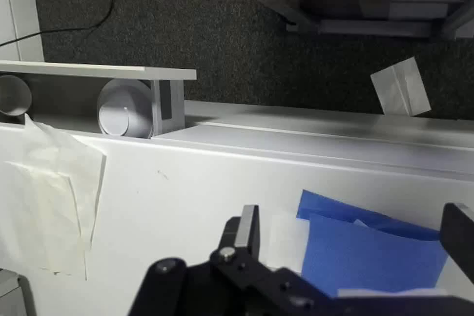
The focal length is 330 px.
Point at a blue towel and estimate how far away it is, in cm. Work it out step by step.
Location: (358, 257)
Opposite edges: (306, 250), (436, 281)
Span in pixels = √((436 − 306)² + (281 − 250)²) = 134 px
Physical span ≈ 15.7 cm
Distance = focal length × physical span ÷ span in pixels = 330 × 15.7 ÷ 134 = 38.7 cm
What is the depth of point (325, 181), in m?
0.427
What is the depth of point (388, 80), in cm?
121.1
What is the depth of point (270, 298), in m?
0.087
